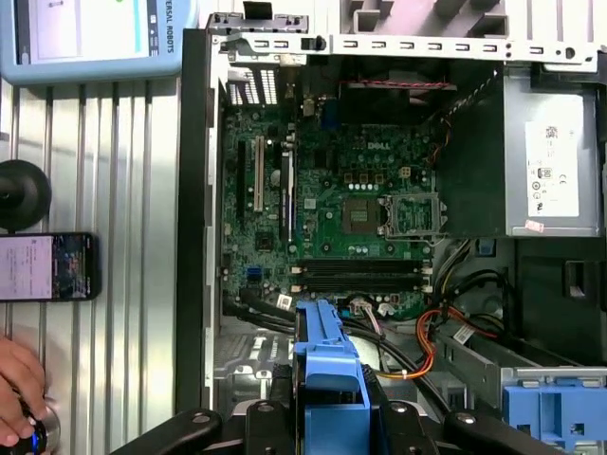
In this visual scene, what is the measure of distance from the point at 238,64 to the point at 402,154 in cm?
21.6

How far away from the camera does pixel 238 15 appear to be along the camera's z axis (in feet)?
1.098

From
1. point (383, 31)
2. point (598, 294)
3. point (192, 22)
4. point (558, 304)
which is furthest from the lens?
point (383, 31)

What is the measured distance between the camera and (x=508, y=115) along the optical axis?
30.5 cm

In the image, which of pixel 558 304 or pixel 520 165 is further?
pixel 558 304

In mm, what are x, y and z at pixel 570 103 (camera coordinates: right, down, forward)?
(221, -106, 306)

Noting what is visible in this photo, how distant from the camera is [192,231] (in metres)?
0.278

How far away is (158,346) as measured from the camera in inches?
17.46

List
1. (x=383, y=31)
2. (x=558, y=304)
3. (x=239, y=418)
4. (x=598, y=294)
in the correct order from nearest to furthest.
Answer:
(x=239, y=418) < (x=598, y=294) < (x=558, y=304) < (x=383, y=31)

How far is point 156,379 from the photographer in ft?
1.451

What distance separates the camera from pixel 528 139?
0.999 ft

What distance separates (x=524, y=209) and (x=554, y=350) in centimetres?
18.0

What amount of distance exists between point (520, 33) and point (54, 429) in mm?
747

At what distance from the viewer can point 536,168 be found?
303 millimetres

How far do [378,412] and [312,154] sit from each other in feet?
1.182

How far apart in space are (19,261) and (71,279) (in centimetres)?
6.5

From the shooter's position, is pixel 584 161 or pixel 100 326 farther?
pixel 100 326

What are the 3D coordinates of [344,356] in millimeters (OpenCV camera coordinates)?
(14, 43, 127)

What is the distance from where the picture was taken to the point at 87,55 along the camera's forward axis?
42.3cm

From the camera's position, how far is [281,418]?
10.2cm

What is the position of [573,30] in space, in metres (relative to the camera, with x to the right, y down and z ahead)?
(0.343, -0.256, 0.472)

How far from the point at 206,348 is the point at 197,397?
35 millimetres

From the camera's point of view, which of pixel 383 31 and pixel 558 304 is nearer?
pixel 558 304
